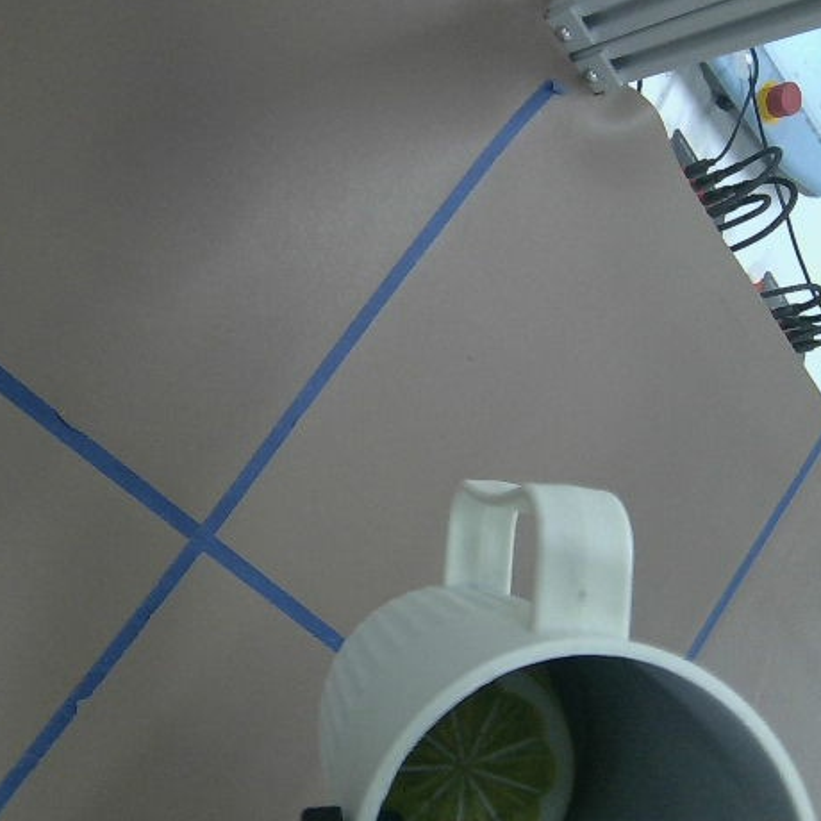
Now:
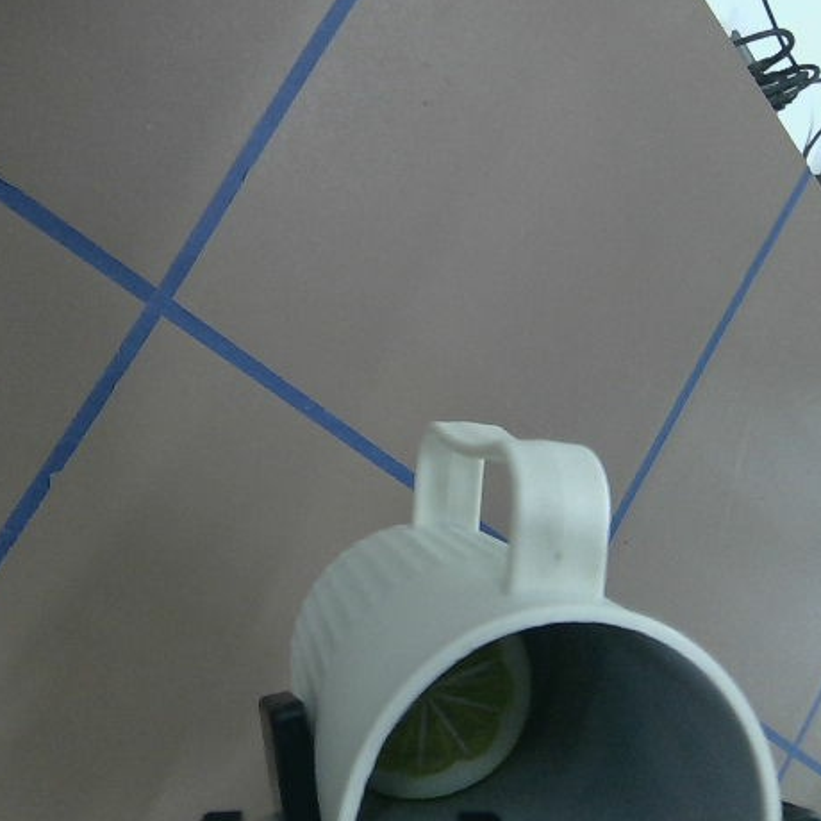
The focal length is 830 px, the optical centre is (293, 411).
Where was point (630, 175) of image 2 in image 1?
[660, 423]
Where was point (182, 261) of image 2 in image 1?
[228, 501]
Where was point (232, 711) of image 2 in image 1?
out of view
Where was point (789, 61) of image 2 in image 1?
[820, 309]
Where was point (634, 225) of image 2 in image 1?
[661, 470]
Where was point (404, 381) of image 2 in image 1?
hidden
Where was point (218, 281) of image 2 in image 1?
[259, 519]
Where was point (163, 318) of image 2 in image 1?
[203, 553]
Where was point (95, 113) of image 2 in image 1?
[163, 367]
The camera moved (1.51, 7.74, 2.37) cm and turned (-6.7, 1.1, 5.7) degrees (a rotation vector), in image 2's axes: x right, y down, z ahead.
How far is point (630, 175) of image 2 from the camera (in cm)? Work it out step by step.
Same point in image 1: (660, 423)
Lens distortion: small
With the camera's turn undone = (660, 423) rotated by (6.7, -1.1, -5.7) degrees = (638, 290)
Parallax in y = 290 - 175 = 115 px
Pixels from centre = 290 - 411 = -121 px
Depth = (focal length * move down - pixels from centre * move ahead) / parallax = (830 * 7.74 - (-121) * 2.37) / 115 = (6424.2 - (-286.77)) / 115 = 6710.97 / 115 = 58.4 cm
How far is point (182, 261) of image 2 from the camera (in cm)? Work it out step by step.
Same point in image 1: (228, 501)
Lens distortion: small
With the camera's turn undone = (228, 501) rotated by (6.7, -1.1, -5.7) degrees = (217, 411)
Parallax in y = 411 - 261 = 150 px
Pixels from centre = 411 - 411 = 0 px
Depth = (focal length * move down - pixels from centre * move ahead) / parallax = (830 * 7.74 - 0 * 2.37) / 150 = (6424.2 - 0) / 150 = 6424.2 / 150 = 42.8 cm
